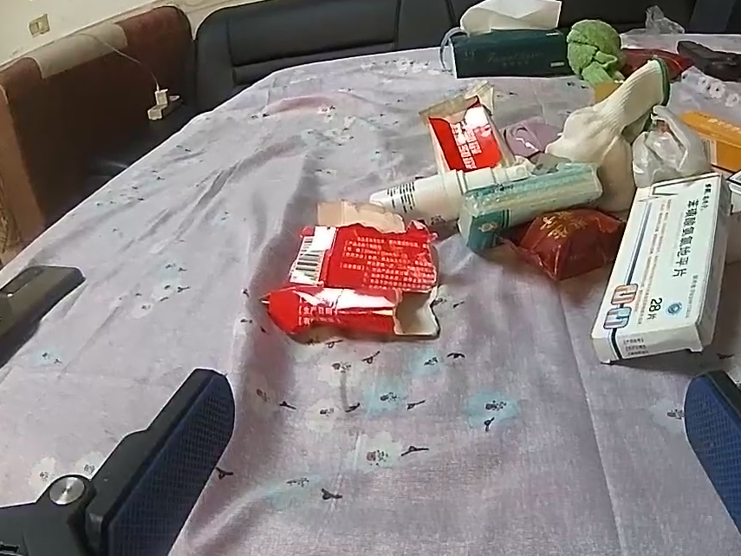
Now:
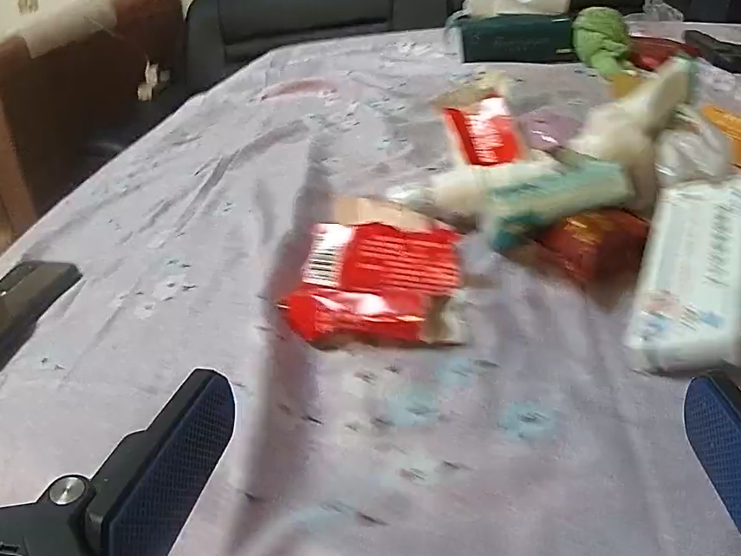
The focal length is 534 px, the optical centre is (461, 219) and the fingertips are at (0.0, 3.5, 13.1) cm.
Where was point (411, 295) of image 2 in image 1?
[388, 291]
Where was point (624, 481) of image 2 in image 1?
[582, 467]
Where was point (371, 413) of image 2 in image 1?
[344, 400]
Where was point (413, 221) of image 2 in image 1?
[394, 223]
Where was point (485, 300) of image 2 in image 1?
[459, 297]
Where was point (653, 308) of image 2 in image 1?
[621, 301]
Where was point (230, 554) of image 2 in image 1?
[198, 524]
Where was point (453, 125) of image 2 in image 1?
[437, 134]
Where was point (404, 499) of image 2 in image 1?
[367, 478]
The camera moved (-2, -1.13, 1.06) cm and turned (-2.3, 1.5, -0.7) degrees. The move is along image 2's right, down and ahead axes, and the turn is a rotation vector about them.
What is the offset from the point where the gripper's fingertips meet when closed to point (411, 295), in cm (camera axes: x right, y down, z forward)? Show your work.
Same point in image 1: (388, 291)
Lens distortion: small
Without the rotation = (388, 291) rotated by (2.3, -1.5, 0.7) degrees = (373, 269)
Shift in x = 373 - 411 = -38 px
Pixels from centre = 373 - 461 = -88 px
Depth = (focal length * move right - pixels from centre * move ahead) / shift = (534 * (-2) - (-88) * 1.06) / (-38) = (-1068 - (-93.28)) / (-38) = -974.72 / (-38) = 25.7 cm
Right of the camera = (x - centre x) * depth / focal length = (411 - 461) * 25.7 / 534 = -2.4 cm
Down from the camera = (y - centre y) * depth / focal length = (295 - 219) * 25.7 / 534 = 3.7 cm
Offset = (right, down, depth) - fingertips = (-2.4, 3.7, 25.7) - (0.0, 3.5, 13.1) = (-2.4, 0.2, 12.6) cm
Between the fingers? no
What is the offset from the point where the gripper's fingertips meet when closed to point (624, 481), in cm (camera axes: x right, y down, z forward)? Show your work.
Same point in image 1: (582, 467)
Lens distortion: too large to triangulate
Depth ≈ 16.7 cm
Right of the camera ≈ 5.8 cm
Down from the camera ≈ 9.3 cm
Offset = (right, down, depth) - fingertips = (5.8, 9.3, 16.7) - (0.0, 3.5, 13.1) = (5.8, 5.8, 3.6) cm
Between the fingers? no
